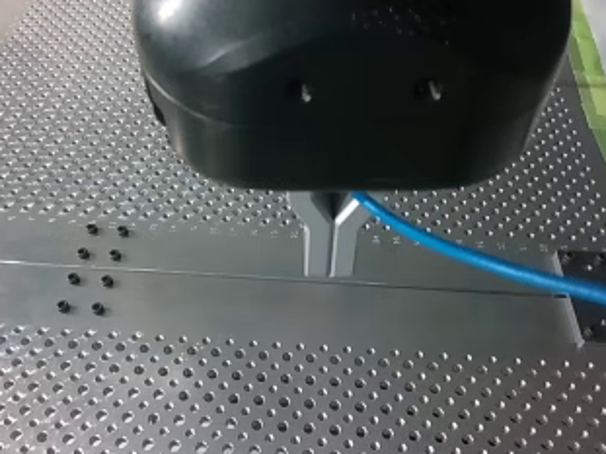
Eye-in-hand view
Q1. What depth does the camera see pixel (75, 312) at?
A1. 19.9 inches

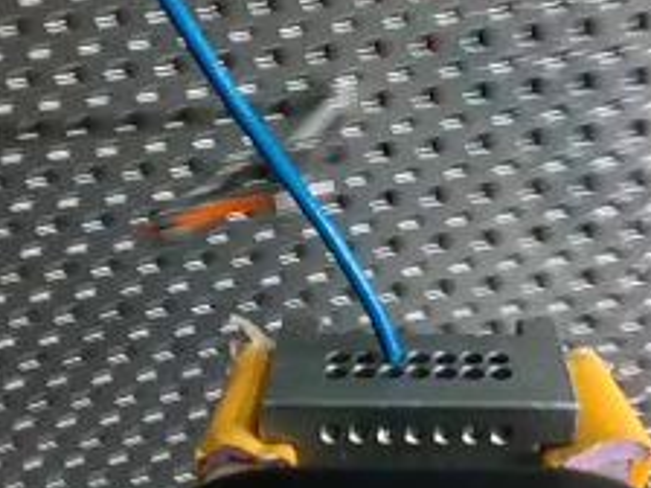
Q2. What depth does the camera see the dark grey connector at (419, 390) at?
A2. 4.2 inches

